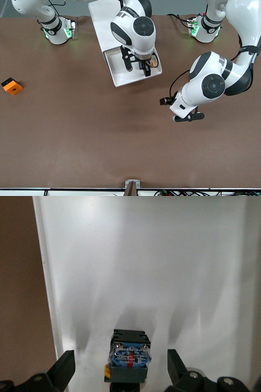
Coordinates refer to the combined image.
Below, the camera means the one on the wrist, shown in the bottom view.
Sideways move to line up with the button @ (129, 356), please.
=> Right: 0.9 cm
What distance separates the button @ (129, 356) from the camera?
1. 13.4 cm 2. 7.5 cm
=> 1
